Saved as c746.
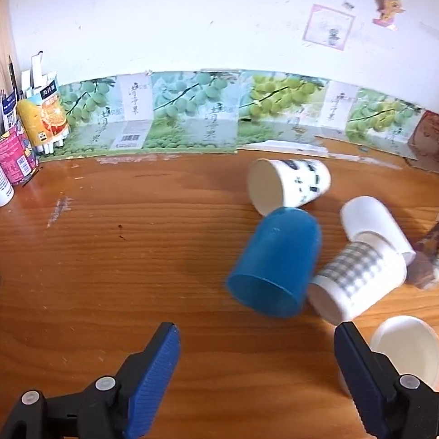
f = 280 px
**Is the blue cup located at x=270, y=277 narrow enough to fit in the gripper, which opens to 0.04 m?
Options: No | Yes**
No

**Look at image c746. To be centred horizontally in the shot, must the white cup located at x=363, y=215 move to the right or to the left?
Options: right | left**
left

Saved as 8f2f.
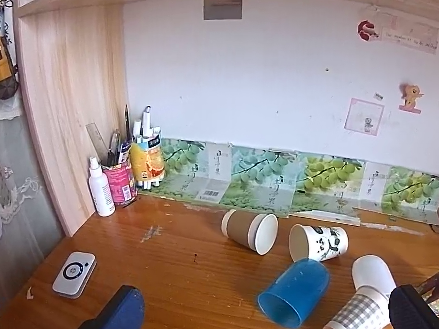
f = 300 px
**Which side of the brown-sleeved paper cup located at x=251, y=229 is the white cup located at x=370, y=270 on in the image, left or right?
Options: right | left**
right

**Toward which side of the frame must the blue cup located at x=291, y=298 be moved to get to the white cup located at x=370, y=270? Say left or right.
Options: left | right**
right

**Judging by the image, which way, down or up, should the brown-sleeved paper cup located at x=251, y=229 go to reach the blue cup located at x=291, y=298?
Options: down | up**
down

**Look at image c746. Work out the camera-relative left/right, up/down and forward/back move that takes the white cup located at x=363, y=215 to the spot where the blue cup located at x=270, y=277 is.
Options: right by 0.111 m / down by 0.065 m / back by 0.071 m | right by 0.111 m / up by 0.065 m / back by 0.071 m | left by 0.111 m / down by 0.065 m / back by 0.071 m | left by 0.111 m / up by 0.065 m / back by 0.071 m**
left by 0.111 m / down by 0.065 m / back by 0.071 m

